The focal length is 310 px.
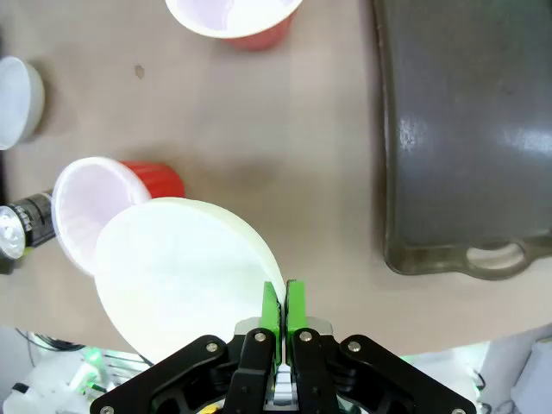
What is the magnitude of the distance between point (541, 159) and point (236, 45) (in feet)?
1.155

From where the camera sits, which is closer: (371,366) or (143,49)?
(371,366)

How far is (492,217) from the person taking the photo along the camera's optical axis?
28.7cm

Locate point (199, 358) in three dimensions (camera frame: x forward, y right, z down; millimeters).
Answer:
(91, -25, 47)

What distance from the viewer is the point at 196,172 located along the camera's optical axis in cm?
30.2

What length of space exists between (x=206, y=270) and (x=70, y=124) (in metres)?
0.283

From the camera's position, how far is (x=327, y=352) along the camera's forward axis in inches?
4.02

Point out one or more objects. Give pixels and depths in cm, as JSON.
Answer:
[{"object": "red cup", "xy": [90, 211], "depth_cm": 21.0}, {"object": "white bowl", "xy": [177, 278], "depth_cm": 15.7}]

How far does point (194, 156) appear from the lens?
0.977ft

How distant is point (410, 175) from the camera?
0.930 feet

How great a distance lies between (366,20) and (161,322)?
11.76 inches

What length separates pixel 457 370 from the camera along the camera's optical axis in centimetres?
47.0

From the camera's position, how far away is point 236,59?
268 mm

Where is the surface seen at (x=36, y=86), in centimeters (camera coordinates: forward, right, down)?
(25.3, -26.8, -14.1)

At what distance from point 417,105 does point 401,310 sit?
0.224 meters

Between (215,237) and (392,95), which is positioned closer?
(215,237)

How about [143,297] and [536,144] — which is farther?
[536,144]

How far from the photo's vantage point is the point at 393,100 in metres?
0.265
